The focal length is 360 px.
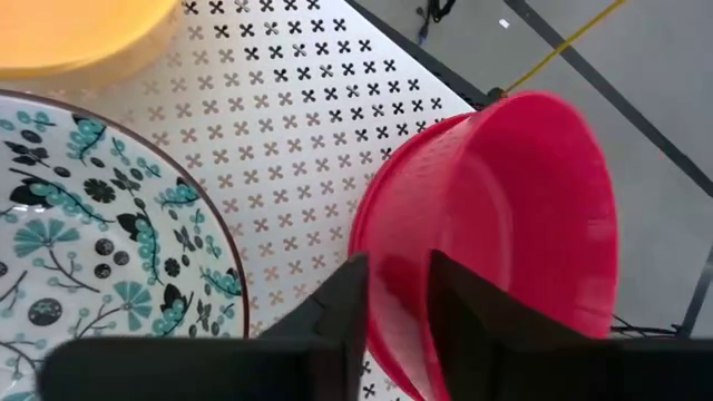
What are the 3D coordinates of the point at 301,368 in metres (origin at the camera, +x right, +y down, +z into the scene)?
(-0.006, 0.016, 0.035)

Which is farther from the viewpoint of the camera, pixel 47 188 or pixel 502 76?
pixel 502 76

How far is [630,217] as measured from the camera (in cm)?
144.8

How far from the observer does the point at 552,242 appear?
0.156 meters

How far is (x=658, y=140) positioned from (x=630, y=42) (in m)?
0.434

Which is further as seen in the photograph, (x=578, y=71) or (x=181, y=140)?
(x=578, y=71)

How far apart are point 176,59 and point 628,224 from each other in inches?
68.93

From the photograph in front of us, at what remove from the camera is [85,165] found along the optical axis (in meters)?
0.108

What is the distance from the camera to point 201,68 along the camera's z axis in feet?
0.519

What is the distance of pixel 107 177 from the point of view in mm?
112

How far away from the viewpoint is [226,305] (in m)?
0.108

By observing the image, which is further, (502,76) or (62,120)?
(502,76)

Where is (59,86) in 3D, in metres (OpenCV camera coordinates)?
(-0.110, -0.043, 0.132)

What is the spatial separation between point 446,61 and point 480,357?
1.396 meters

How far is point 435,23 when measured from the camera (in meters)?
1.316

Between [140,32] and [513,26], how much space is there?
1614 millimetres

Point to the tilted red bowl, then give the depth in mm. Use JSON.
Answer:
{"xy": [501, 224], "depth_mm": 160}

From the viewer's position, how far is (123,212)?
0.404 feet
